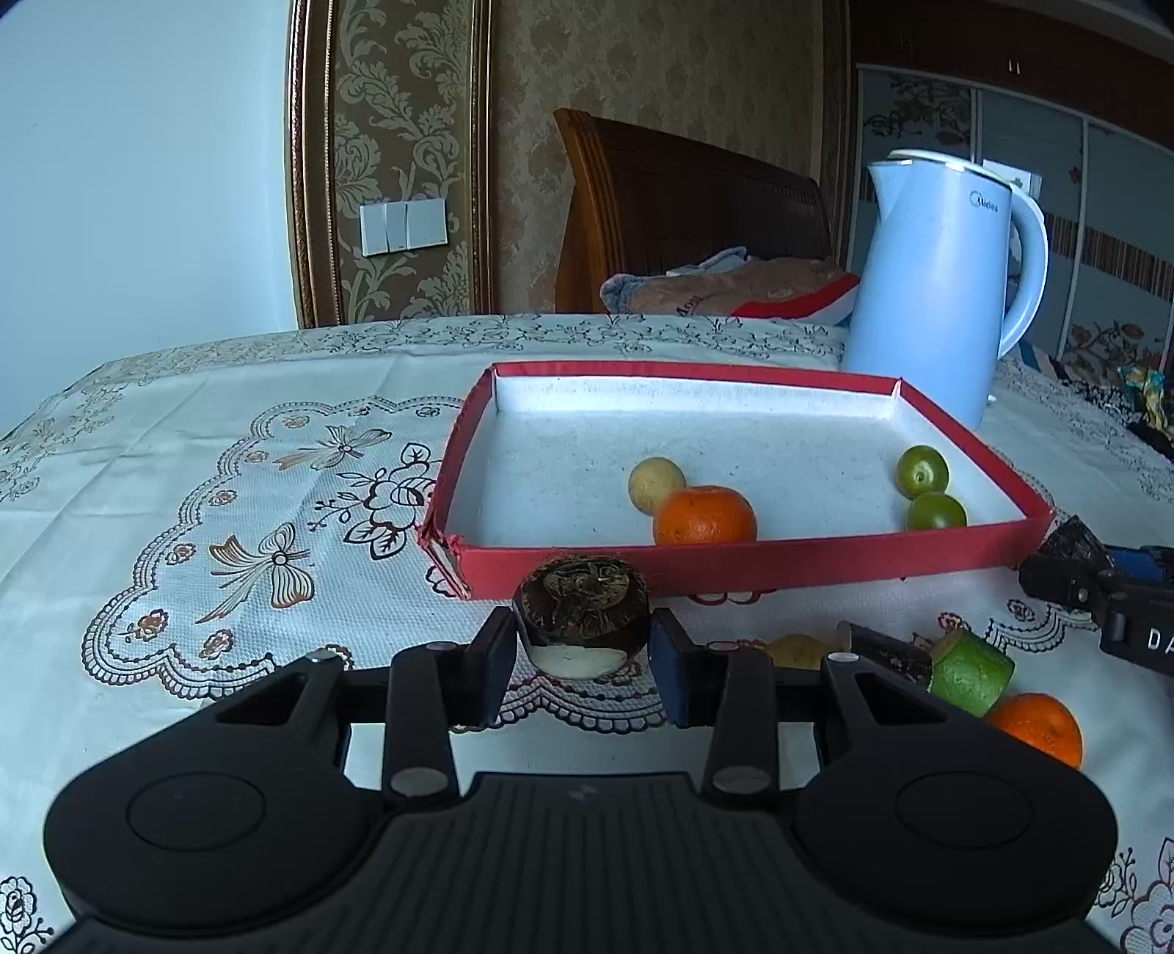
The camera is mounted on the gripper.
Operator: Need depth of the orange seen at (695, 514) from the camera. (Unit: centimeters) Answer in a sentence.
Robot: From where the picture was taken, the orange seen at (695, 514) is about 21.6 centimeters away.
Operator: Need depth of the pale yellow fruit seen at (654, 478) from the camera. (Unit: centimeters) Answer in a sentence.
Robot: From where the picture was taken, the pale yellow fruit seen at (654, 478) is about 26.0 centimeters away.
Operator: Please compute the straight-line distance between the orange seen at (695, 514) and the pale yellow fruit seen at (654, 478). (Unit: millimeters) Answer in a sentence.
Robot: In the real scene, the orange seen at (695, 514) and the pale yellow fruit seen at (654, 478) are separated by 48 millimeters, point to point.
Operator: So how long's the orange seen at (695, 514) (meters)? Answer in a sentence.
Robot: The overall length of the orange seen at (695, 514) works out to 0.041 meters.
